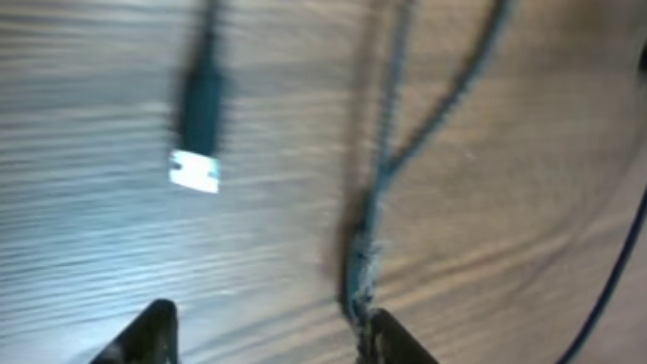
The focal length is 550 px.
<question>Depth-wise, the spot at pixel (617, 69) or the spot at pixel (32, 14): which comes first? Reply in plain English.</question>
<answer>It looks like the spot at pixel (32, 14) is nearer.</answer>
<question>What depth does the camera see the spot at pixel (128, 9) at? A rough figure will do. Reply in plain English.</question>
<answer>The depth is 15 cm.</answer>
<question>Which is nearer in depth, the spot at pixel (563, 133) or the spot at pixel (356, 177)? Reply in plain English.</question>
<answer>The spot at pixel (356, 177) is nearer.</answer>
